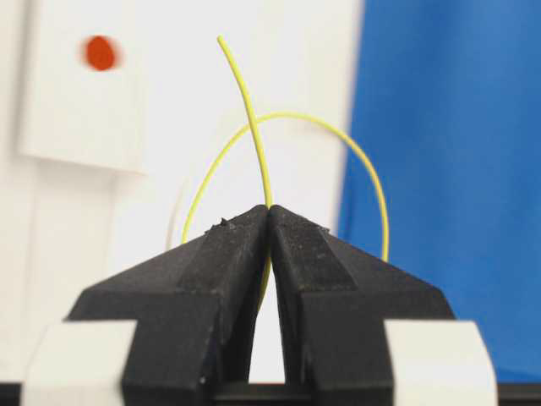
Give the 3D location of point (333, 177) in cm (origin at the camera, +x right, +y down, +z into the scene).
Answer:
(3.6, -1.1, 27.0)

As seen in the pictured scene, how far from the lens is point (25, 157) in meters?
0.250

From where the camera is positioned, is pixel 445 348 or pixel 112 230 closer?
pixel 445 348

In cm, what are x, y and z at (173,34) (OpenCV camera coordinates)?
(-4.2, -7.9, 25.8)

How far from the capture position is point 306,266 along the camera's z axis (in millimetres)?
93

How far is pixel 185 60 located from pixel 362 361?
218 millimetres

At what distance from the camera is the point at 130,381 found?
0.201 ft

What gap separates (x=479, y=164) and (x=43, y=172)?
0.712ft

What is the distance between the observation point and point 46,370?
0.064 meters

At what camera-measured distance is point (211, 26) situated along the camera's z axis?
0.260 meters

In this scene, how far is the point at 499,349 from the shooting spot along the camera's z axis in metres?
0.283

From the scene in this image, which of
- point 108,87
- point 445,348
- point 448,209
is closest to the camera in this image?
point 445,348

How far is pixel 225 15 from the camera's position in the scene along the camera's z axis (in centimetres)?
26.1

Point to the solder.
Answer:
(254, 127)

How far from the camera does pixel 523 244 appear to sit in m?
0.279

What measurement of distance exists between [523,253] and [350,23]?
0.149 metres

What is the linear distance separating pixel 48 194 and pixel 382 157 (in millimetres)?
167
